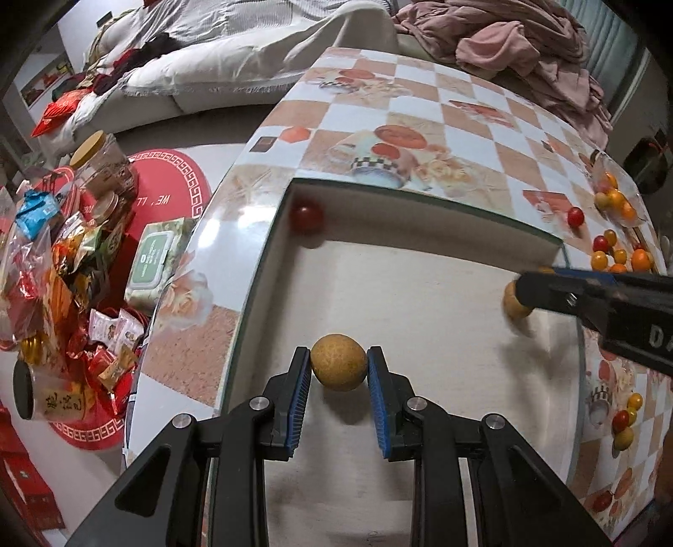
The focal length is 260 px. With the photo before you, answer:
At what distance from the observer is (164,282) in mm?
300

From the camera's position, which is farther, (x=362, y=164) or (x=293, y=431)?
(x=362, y=164)

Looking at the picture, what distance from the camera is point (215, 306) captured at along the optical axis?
155 millimetres

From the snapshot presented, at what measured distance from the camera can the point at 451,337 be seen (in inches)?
5.77

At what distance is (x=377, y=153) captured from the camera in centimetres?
21.0

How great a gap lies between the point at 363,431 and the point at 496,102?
47.7cm

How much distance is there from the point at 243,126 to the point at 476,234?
1.269 m

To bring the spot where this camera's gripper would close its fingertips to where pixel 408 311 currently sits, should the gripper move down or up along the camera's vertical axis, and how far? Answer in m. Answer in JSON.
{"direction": "up", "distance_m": 0.020}

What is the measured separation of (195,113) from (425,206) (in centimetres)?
159.9

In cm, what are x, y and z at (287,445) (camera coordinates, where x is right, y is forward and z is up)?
(-1.5, 6.5, -4.7)

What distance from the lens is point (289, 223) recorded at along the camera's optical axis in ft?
0.532

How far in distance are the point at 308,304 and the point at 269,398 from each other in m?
0.074

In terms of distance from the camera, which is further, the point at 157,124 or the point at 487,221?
the point at 157,124

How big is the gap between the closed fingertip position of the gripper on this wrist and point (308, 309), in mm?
36

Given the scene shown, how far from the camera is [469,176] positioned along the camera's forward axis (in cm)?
20.5

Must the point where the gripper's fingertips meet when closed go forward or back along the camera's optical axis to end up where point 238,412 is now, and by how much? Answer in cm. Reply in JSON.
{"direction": "back", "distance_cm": 5.8}

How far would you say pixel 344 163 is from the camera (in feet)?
0.667

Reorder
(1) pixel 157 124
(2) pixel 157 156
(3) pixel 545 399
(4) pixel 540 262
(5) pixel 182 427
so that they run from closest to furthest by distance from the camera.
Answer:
(5) pixel 182 427
(3) pixel 545 399
(4) pixel 540 262
(2) pixel 157 156
(1) pixel 157 124

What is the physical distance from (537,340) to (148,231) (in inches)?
20.19

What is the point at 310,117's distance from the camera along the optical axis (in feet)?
0.760

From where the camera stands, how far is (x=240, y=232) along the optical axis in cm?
17.6

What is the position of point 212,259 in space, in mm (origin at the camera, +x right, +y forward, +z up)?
(-90, 167, 20)

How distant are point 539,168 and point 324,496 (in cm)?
38.2

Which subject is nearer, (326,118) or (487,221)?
(487,221)

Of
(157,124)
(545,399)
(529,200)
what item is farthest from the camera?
(157,124)

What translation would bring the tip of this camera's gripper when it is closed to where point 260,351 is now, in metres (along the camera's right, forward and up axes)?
(-0.045, 0.011, -0.002)

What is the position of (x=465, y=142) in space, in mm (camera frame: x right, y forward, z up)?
(137, 227, 159)
